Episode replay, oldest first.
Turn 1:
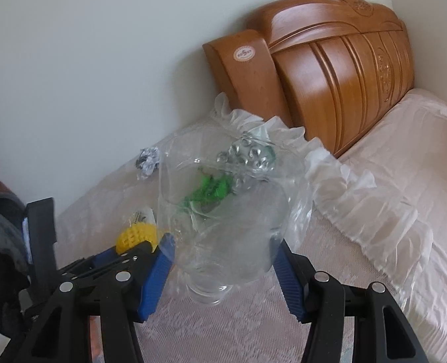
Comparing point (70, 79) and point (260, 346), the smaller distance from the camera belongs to point (260, 346).
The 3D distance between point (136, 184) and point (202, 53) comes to 381 mm.
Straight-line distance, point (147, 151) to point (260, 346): 397 mm.
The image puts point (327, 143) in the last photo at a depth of 604 mm.
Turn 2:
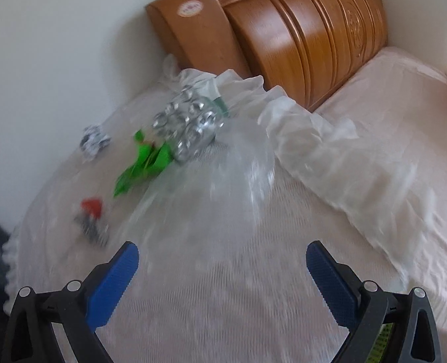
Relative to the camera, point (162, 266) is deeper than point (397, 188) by 51 mm.
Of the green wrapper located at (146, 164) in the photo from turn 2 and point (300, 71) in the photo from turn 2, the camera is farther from point (300, 71) in the photo from turn 2.
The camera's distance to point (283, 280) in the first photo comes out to 94 mm.
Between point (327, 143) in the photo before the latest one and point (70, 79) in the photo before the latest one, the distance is 773 mm.
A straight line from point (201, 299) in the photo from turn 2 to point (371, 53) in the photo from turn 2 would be 1289 mm long.
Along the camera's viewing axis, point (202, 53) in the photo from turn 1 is 468 mm out.
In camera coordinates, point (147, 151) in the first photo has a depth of 408 mm.
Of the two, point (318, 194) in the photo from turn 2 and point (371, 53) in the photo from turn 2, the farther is point (371, 53) in the photo from turn 2.
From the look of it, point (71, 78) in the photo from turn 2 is 326 mm from the camera.
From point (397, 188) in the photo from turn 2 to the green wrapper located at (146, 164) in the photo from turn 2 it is 272 mm.
